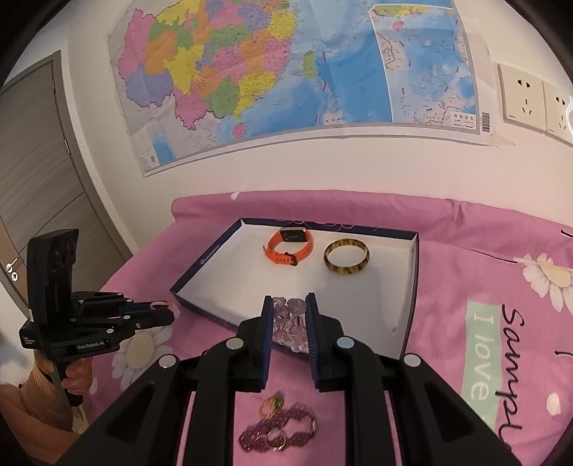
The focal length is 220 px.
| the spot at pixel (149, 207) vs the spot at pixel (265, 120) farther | the spot at pixel (149, 207) |
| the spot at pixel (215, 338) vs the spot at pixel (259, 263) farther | the spot at pixel (259, 263) |
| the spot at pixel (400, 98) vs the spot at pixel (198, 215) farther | the spot at pixel (198, 215) |
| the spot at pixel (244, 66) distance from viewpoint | 27.8 centimeters |
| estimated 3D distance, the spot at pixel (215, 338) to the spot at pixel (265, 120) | 35.1 centimeters |
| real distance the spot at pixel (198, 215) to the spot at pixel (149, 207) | 42.2 centimeters |
